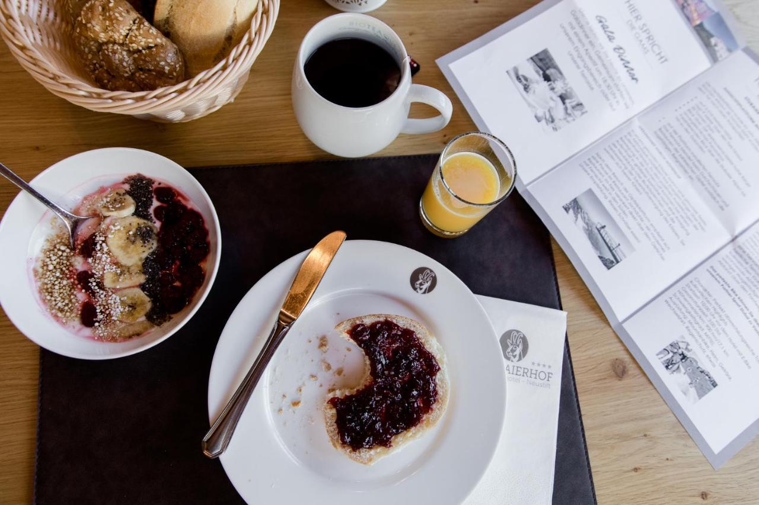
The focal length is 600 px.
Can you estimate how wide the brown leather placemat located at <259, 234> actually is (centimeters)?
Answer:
Around 39.9 centimetres
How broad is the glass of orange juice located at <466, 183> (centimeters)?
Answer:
Around 5.3 centimetres
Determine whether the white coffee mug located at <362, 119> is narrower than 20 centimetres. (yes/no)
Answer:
Yes
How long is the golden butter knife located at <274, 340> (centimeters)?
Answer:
Around 17.9 centimetres
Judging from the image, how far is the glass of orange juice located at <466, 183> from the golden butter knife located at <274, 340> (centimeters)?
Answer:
Around 17.8 centimetres
